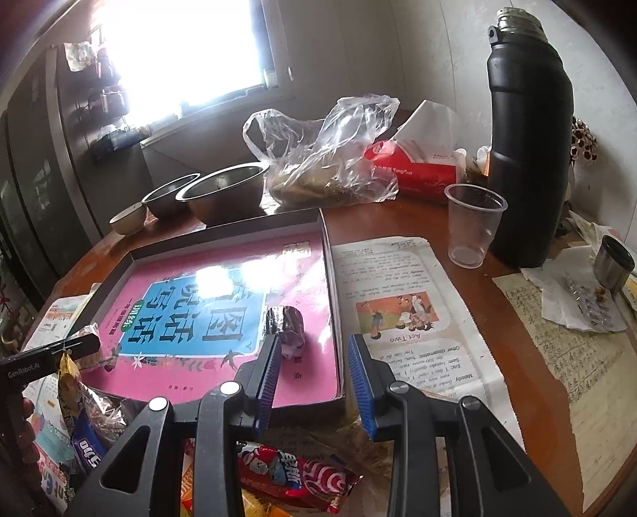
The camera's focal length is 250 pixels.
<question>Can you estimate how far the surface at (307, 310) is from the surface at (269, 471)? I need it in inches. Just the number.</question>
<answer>5.1</answer>
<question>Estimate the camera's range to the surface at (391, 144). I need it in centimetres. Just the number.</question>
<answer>35.0</answer>
